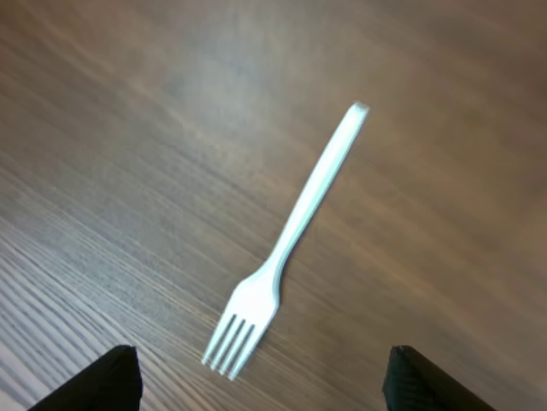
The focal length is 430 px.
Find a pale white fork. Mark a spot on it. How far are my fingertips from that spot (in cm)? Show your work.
Where the fingertips would meet: pixel (263, 365), depth ≈ 9.5 cm
Pale white fork: pixel (254, 301), depth ≈ 25.4 cm
Ahead = object depth - fingertip depth = 25.4 - 9.5 = 15.9 cm
Right of the fingertips ≈ -0.7 cm
Down from the fingertips ≈ 1.8 cm
Straight-line distance = √(ahead² + right² + down²) = √(15.9² + (-0.7)² + 1.8²) = 16.0 cm
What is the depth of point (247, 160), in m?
0.25
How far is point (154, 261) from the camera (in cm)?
26.6
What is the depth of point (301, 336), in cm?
25.5
